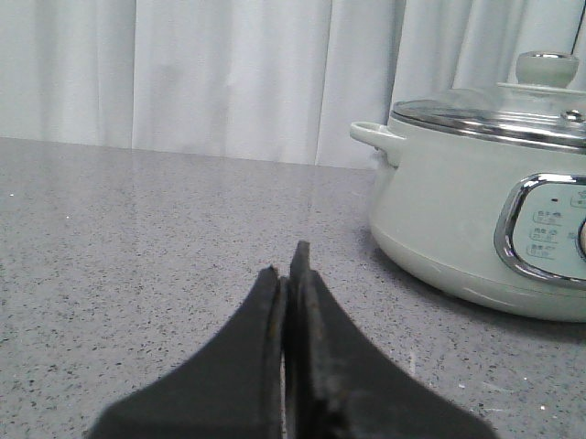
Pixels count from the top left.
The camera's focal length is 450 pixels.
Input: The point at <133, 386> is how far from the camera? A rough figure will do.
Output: 9in
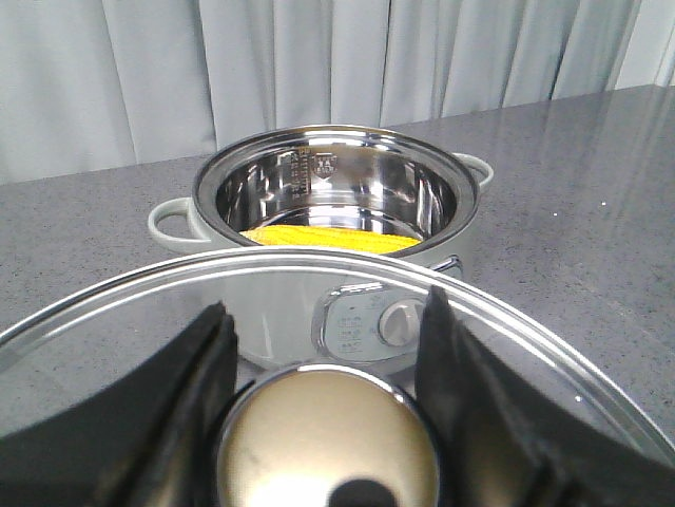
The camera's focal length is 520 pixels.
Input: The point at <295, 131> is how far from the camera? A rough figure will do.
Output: 20in
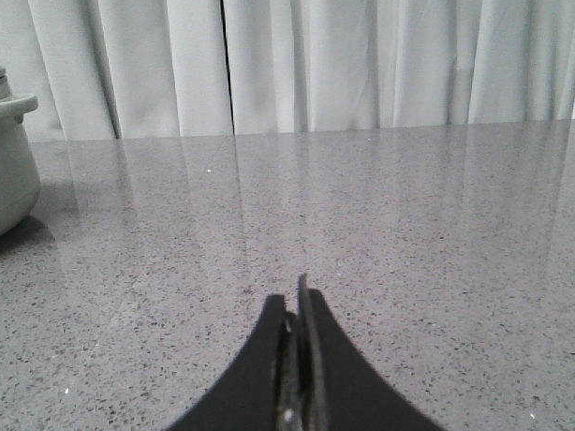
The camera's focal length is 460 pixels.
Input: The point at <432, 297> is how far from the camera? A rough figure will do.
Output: 12in
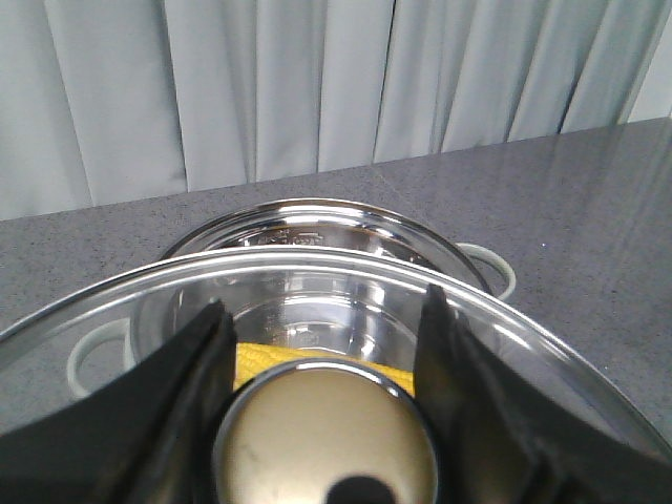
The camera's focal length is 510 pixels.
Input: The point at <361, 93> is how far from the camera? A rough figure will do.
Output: 28in
